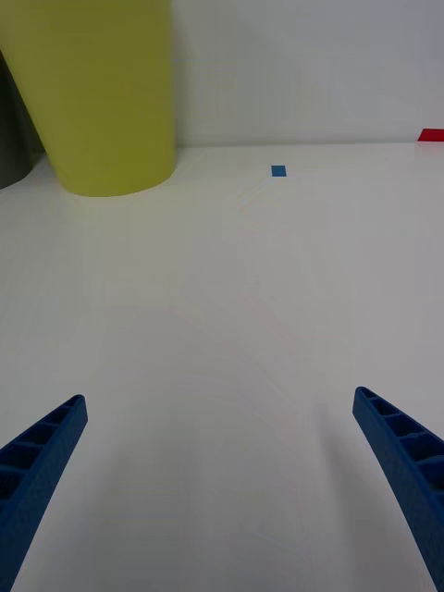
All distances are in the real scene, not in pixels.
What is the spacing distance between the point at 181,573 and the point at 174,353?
12.4cm

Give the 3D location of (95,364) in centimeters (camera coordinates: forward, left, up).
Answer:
(24.2, 8.2, -4.4)

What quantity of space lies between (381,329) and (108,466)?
19.6cm

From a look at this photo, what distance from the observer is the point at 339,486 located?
175mm

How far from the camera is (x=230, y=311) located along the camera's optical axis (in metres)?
0.277

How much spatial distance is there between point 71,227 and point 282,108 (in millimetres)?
359

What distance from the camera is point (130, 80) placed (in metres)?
0.372

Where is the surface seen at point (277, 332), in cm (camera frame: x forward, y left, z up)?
(25.8, -4.2, -2.4)

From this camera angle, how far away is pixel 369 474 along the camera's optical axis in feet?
0.586

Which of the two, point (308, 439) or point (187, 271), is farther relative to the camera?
point (187, 271)

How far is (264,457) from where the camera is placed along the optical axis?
188 millimetres

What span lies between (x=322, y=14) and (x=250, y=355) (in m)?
0.475

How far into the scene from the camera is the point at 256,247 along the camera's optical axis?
0.345 meters

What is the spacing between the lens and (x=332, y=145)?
0.559m

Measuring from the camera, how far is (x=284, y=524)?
16.4 cm

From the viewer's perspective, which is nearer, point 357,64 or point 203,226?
point 203,226

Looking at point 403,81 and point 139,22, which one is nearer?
point 139,22

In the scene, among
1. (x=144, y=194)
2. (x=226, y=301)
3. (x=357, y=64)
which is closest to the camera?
(x=226, y=301)

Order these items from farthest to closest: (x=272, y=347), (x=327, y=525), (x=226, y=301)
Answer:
(x=226, y=301), (x=272, y=347), (x=327, y=525)

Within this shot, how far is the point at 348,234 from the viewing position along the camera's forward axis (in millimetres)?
356

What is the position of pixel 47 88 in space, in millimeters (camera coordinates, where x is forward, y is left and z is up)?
(357, 170, 209)

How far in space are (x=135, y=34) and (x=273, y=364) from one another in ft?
1.118

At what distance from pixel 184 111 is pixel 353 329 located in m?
0.443
